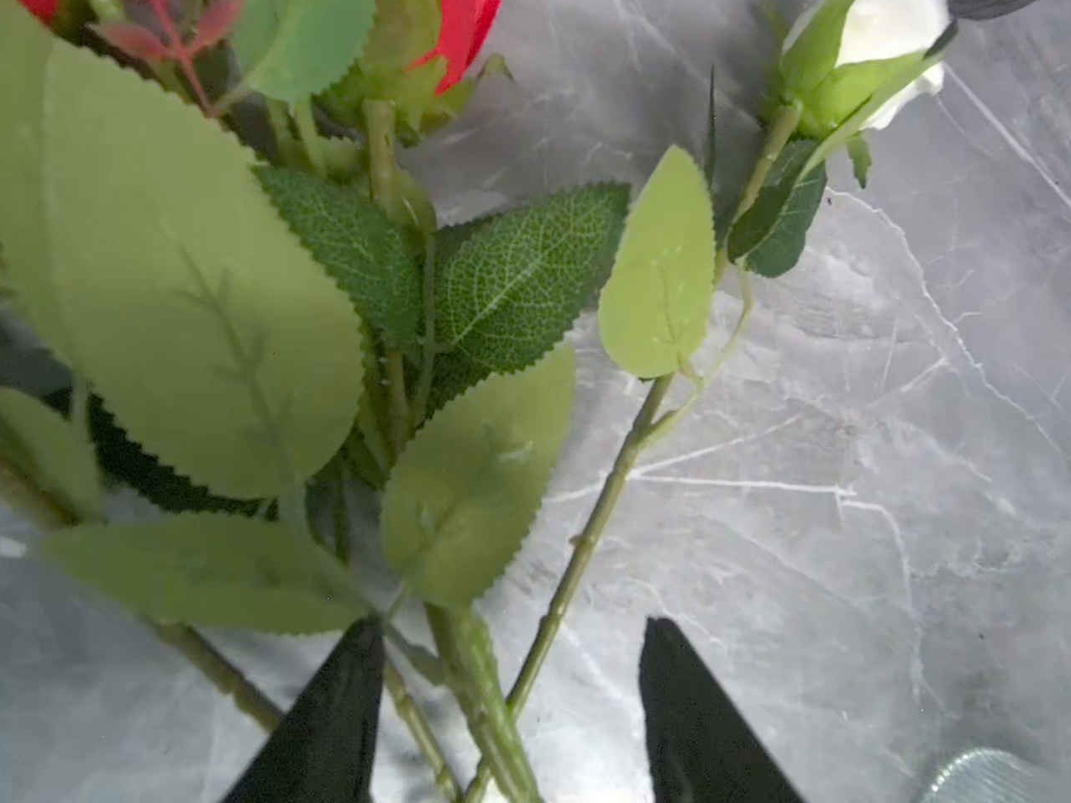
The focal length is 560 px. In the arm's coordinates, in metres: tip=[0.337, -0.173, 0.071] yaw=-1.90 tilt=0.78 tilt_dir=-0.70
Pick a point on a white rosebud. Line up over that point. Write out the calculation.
White rosebud: at (894, 19)
Where the gripper would land: (473, 627)
Error right in the picture ≈ 0.127 m
Error up in the picture ≈ 0.157 m
Picture right, in the arm's axes = (cos(yaw), sin(yaw)) = (cos(-1.90), sin(-1.90)) = (-0.323, -0.946)
Picture up, in the arm's axes = (-sin(yaw), cos(yaw)) = (0.946, -0.323)
Move = error right × picture right + error up × picture up = 0.127 × (-0.323, -0.946) + 0.157 × (0.946, -0.323) = (0.108, -0.171) m
Target = tip + move = (0.337, -0.173) + (0.108, -0.171) = (0.445, -0.344) m
Distance to move = √(0.108² + (-0.171)²) = 0.202 m
Lined up already (within 0.02 m)? 0.202 ≥ 0.02, so no
